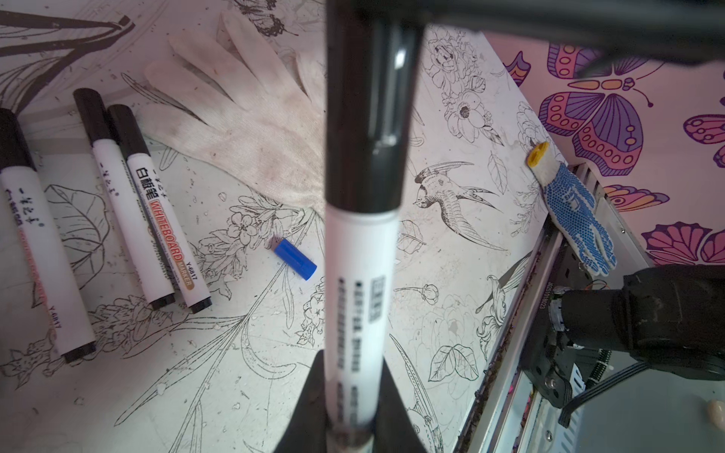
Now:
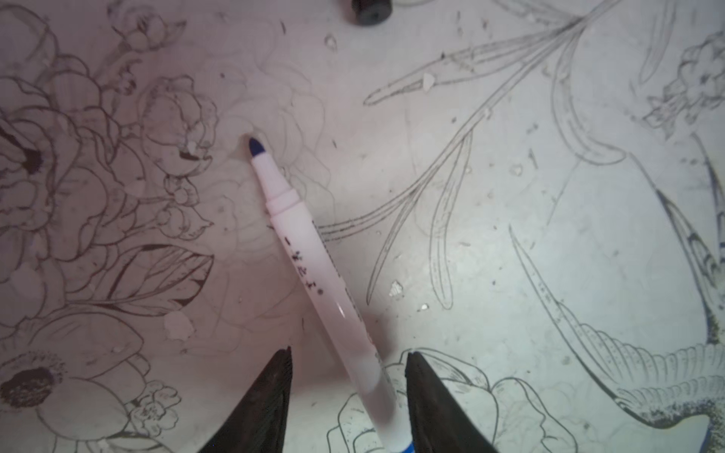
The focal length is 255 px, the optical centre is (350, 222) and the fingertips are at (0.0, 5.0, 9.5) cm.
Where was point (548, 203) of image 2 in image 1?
[263, 413]
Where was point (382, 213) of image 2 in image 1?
out of view
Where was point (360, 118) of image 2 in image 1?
[114, 436]
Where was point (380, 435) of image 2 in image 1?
out of view
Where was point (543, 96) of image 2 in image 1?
[238, 360]
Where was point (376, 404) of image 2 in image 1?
out of view
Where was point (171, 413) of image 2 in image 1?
out of view
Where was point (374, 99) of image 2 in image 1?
[122, 418]
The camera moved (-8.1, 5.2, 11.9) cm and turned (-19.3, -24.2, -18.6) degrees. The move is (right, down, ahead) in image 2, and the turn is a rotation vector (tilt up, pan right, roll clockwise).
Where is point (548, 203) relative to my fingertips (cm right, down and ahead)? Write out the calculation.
Match in image 1: (263, 413)
Lens distortion: small
With the camera's turn undone = (263, 413) rotated by (19.3, 24.2, 18.6) degrees = (345, 281)
Parallax in x = 345 - 548 = -203 px
Pixels from centre = 345 - 350 = -5 px
Depth = (focal length * move right - pixels from centre * move ahead) / parallax = (255 * (-8.1) - (-5) * 11.9) / (-203) = (-2065.5 - (-59.5)) / (-203) = -2006 / (-203) = 9.9 cm
Right of the camera = (x - centre x) * depth / focal length = (548 - 350) * 9.9 / 255 = 7.7 cm
Down from the camera = (y - centre y) * depth / focal length = (203 - 222) * 9.9 / 255 = -0.7 cm
From the fingertips = (right, down, depth) - fingertips = (7.7, -0.7, 9.9) - (0.0, 5.0, 9.5) = (7.7, -5.7, 0.4) cm
Is that point where the fingertips would close? no
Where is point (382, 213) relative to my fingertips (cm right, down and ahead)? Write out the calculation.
Match in image 1: out of view, so can't triangulate
Depth ~ 9.9 cm
Right of the camera = (x - centre x) * depth / focal length = (382 - 350) * 9.9 / 255 = 1.2 cm
Down from the camera = (y - centre y) * depth / focal length = (213 - 222) * 9.9 / 255 = -0.3 cm
From the fingertips = (right, down, depth) - fingertips = (1.2, -0.3, 9.9) - (0.0, 5.0, 9.5) = (1.2, -5.3, 0.4) cm
Is that point where the fingertips would close? no
